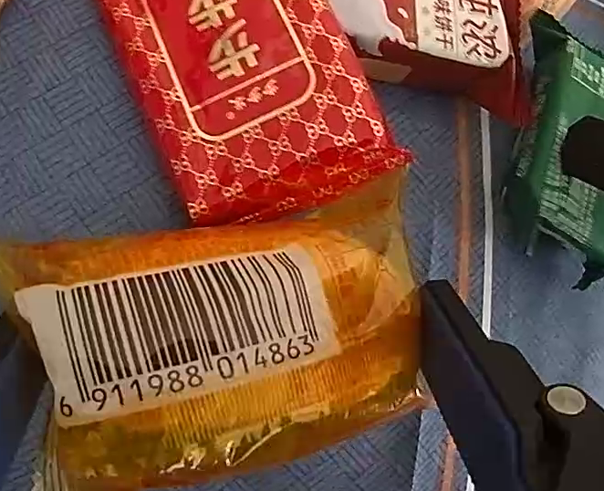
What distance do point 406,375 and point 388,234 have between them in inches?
1.15

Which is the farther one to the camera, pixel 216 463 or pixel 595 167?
pixel 595 167

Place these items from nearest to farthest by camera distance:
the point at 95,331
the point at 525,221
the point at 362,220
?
the point at 95,331 → the point at 362,220 → the point at 525,221

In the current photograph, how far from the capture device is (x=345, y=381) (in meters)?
0.102

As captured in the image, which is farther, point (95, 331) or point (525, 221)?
point (525, 221)

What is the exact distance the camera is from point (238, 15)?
12.9cm

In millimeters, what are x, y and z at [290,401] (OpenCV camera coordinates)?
(-2, 28, 98)

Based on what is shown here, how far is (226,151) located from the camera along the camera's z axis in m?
0.130

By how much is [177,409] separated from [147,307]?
0.72 inches

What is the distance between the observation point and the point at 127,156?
0.137 m

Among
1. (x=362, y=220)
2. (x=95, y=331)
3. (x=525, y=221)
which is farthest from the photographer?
(x=525, y=221)

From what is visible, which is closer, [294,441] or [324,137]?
[294,441]

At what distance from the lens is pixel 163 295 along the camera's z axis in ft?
0.306

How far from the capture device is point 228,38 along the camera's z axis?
0.423ft

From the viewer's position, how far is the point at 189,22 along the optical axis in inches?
5.09

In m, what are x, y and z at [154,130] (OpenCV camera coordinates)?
(-0.036, -0.028, 0.133)

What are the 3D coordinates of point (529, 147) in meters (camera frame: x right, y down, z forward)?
(0.067, -0.026, 0.154)

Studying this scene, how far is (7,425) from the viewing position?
81 mm

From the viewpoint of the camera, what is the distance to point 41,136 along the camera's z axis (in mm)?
130

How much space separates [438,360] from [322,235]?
0.033 m

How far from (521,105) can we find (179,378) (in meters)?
0.127

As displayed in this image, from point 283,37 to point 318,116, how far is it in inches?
0.84
